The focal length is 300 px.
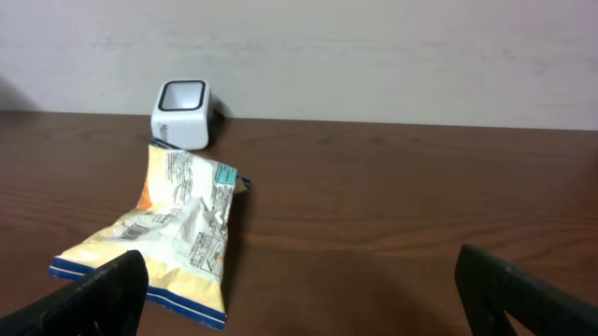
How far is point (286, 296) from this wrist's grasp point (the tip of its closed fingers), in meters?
0.20

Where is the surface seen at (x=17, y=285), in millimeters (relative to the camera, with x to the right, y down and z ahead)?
(-262, 111, 283)

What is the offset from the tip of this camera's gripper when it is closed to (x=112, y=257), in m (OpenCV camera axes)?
(-0.135, 0.032, 0.127)

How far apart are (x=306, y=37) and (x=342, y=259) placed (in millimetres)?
392

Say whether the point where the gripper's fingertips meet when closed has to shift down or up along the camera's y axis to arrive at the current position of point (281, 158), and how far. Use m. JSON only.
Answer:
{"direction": "up", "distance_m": 0.048}

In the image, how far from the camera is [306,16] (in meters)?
0.51

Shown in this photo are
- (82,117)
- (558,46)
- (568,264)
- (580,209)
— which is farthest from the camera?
(82,117)

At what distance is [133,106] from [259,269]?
50.9 cm

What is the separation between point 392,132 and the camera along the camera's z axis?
22.30 inches

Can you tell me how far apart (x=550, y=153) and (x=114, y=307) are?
0.63m

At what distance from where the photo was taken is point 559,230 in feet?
1.12

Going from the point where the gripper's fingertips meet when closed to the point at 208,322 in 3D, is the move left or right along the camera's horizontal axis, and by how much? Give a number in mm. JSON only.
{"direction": "left", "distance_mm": 71}

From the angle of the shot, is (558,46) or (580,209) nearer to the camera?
(580,209)

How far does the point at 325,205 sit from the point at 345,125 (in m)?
0.25

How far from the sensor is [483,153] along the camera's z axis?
495mm

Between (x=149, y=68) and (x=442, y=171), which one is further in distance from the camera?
(x=149, y=68)

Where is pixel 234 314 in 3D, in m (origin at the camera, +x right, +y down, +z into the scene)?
(-0.053, 0.126, 0.258)

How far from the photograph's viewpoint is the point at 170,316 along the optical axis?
0.26 m

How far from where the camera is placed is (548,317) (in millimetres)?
61

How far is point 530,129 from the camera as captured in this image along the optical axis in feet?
1.88

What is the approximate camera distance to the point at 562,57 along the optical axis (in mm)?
512

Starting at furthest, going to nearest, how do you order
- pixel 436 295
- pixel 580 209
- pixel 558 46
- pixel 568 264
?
pixel 558 46 → pixel 580 209 → pixel 568 264 → pixel 436 295

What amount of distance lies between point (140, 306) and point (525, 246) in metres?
0.38

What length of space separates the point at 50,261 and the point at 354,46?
52.1 cm

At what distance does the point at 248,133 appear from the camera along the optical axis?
1.840 feet

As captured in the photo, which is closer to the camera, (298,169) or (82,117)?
(298,169)

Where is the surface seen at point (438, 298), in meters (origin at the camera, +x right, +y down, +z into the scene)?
(0.127, 0.118, 0.269)
